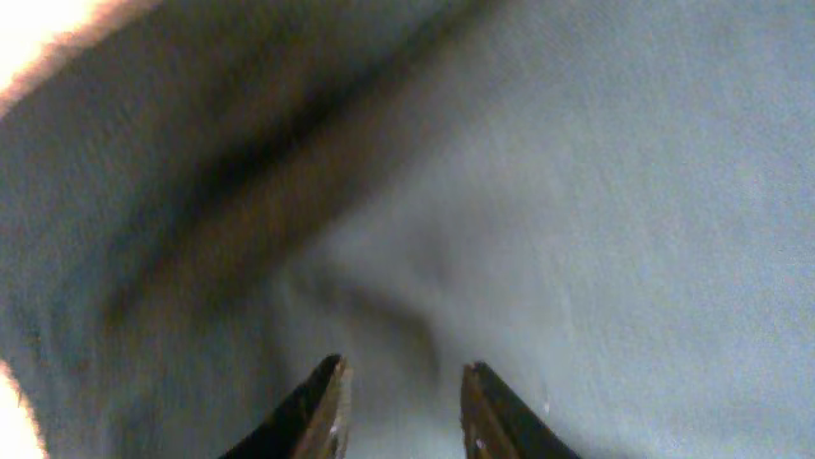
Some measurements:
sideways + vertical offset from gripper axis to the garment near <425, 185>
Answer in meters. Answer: Right by 0.005 m, up by 0.035 m.
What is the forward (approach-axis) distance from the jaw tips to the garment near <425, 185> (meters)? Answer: 0.031 m.
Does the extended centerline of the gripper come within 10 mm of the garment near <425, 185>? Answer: No.
